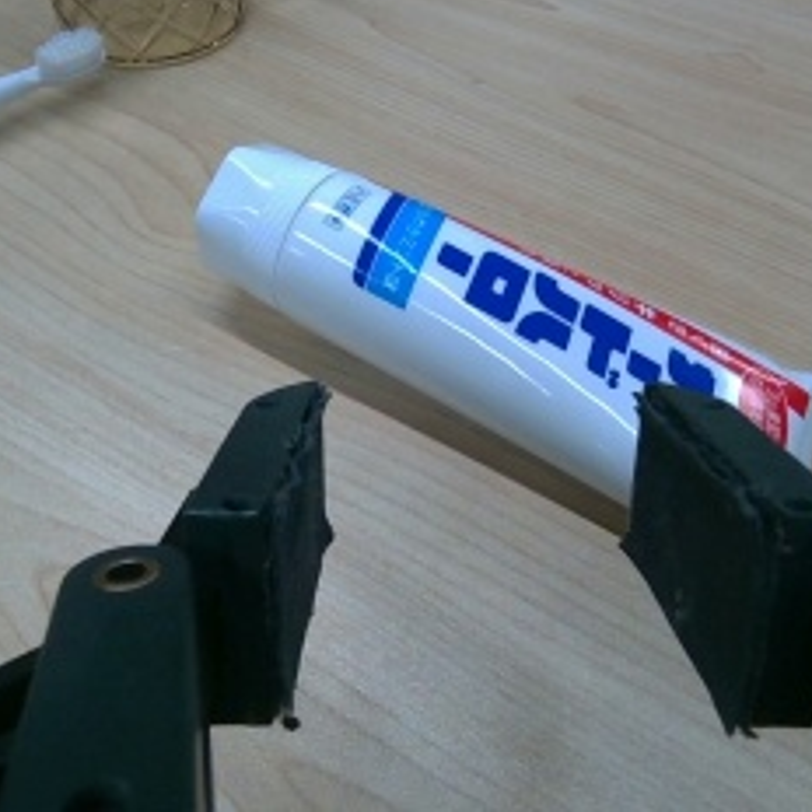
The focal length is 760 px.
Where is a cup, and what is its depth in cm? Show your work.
Pixel: (162, 15)
Edges: (61, 19), (239, 19)
Size in the image = 239 − 61 = 178 px
Physical size ≈ 6.3 cm
Distance from the camera = focal length × physical size ÷ size in the image = 760 × 6.3 ÷ 178 = 26.9 cm
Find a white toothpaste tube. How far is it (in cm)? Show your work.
Pixel: (526, 344)
Edges: (469, 417), (539, 256)
Size in the image = √((539 − 469)² + (417 − 256)²) = 176 px
Physical size ≈ 4.1 cm
Distance from the camera = focal length × physical size ÷ size in the image = 760 × 4.1 ÷ 176 = 17.7 cm
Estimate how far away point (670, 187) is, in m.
0.239
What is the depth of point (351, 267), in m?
0.171
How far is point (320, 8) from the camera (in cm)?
30.3
